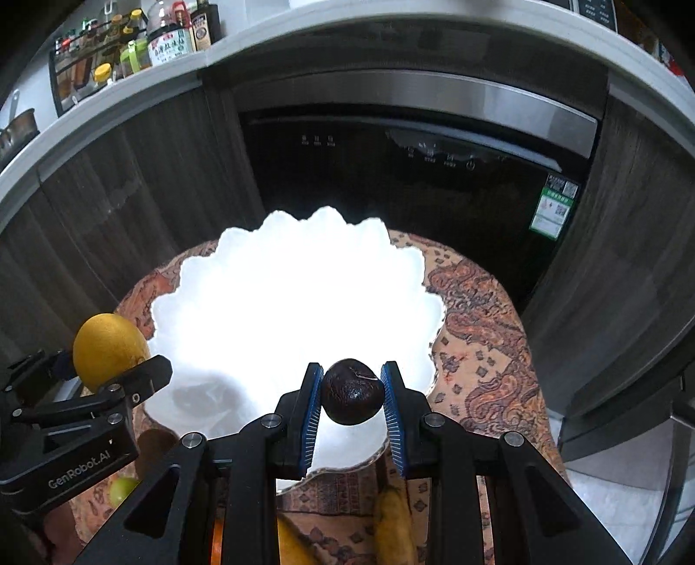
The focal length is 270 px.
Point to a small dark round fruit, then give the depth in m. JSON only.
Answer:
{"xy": [353, 397], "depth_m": 0.105}

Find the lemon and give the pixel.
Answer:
(109, 350)

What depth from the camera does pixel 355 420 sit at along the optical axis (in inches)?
4.25

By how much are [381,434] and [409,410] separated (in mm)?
90

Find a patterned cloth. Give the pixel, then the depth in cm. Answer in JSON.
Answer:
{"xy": [474, 330], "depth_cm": 25.9}

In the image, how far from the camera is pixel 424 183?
0.35 metres

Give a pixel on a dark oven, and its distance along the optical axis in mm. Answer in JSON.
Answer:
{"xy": [413, 165], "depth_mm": 335}

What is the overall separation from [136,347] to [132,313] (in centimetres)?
29.9

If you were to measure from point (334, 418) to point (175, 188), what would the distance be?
1.765 feet

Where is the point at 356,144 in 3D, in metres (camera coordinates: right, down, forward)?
(0.009, -0.232, 0.356)

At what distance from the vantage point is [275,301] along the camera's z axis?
0.966ft

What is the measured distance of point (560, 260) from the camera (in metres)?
0.29

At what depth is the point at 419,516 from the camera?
0.15 metres

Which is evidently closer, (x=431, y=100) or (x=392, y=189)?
(x=431, y=100)

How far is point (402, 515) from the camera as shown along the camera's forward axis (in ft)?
0.47

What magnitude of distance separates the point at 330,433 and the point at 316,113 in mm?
430

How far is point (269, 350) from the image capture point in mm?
260

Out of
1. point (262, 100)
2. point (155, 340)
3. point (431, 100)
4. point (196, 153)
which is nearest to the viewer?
point (155, 340)

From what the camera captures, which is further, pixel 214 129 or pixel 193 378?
pixel 214 129

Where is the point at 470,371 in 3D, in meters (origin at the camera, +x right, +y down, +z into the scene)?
(0.113, 0.069, 0.231)

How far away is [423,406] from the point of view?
0.08 m
